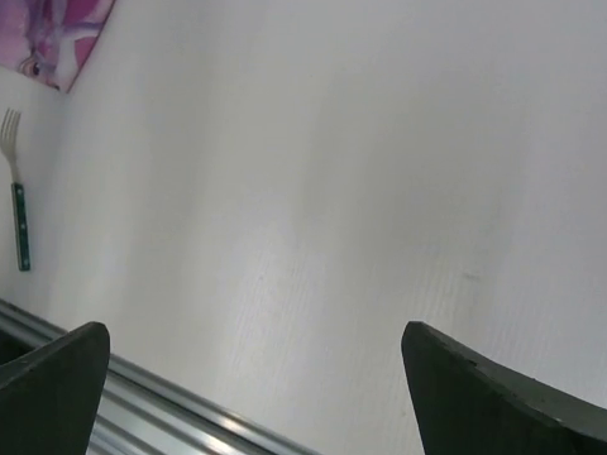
Of point (323, 36) and the fork at (17, 186), which one is farther from the camera? Return JSON. Answer: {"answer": "fork at (17, 186)"}
Of point (491, 191) and point (342, 51), which one is farther from the camera? Return JSON. Answer: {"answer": "point (342, 51)"}
Of point (43, 285) and point (473, 384), which one is farther from the camera? Return JSON. Answer: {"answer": "point (43, 285)"}
Of point (116, 84) and point (581, 63), which one is farther from the camera? Return JSON. Answer: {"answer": "point (116, 84)"}
How far from the fork at (17, 186) is point (342, 51), in inches? Roughly is fine. Return JSON. Answer: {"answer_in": 18}
how far point (116, 84) from point (43, 285)
In inches, please. Roughly is fine. Return JSON. Answer: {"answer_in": 10}
How far apart, point to point, are point (323, 36) and point (581, 63), in inches? Roughly is fine. Return JSON. Answer: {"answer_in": 8}
